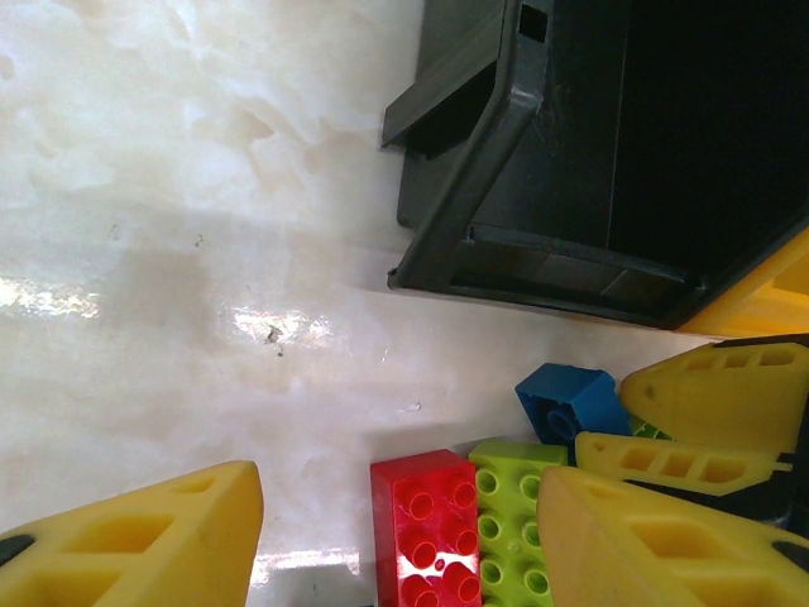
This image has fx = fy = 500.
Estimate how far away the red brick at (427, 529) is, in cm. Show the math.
Actual size ≈ 3.5 cm
Endpoints: (375, 533), (477, 527)
Size in the image = sqrt((477 - 375)^2 + (533 - 527)^2) = 102 px
Depth = focal length * actual size / size in the image = 500 * 3.5 / 102 = 17.2 cm
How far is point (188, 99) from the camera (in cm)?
15.0
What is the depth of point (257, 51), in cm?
15.9
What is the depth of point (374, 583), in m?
0.176
